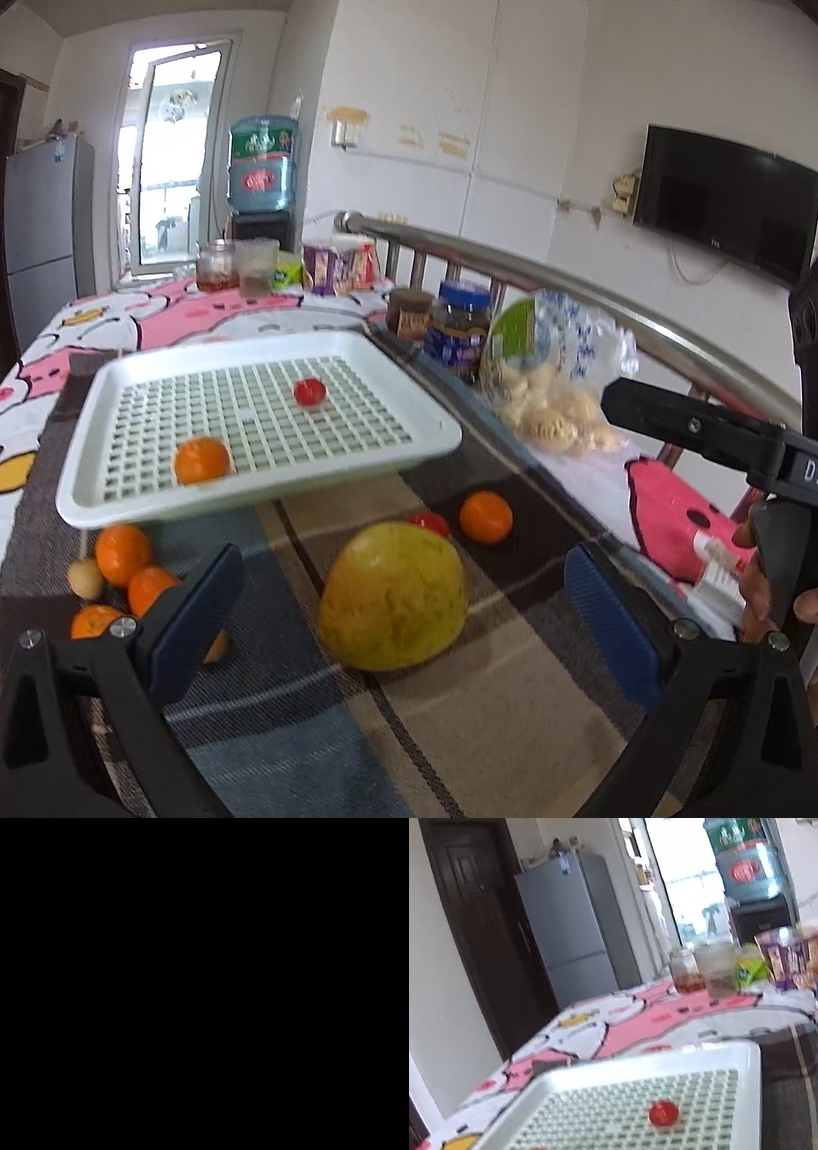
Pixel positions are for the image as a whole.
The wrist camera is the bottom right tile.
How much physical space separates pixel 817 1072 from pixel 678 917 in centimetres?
320.8

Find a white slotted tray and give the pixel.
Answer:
(742, 1102)

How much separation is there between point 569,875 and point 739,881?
145.7 cm

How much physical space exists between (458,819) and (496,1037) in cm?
151.7

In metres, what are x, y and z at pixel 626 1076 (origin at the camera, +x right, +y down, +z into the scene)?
(0.016, 0.124, 0.499)

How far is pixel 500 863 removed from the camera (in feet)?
8.91

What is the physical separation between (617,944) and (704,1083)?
245.2cm

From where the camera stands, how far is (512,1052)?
238.9 centimetres

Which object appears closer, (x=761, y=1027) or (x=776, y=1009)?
(x=761, y=1027)

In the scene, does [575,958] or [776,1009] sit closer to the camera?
[776,1009]

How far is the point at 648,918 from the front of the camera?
329.4 centimetres

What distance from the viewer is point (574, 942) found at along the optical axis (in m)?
2.69

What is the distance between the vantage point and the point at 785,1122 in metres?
0.32

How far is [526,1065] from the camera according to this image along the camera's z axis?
759 millimetres

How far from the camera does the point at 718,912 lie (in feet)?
10.87

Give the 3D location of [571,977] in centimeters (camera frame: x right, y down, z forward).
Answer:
(-30.5, -5.1, 277.7)

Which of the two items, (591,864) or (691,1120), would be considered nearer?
(691,1120)

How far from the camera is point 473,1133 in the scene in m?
0.53
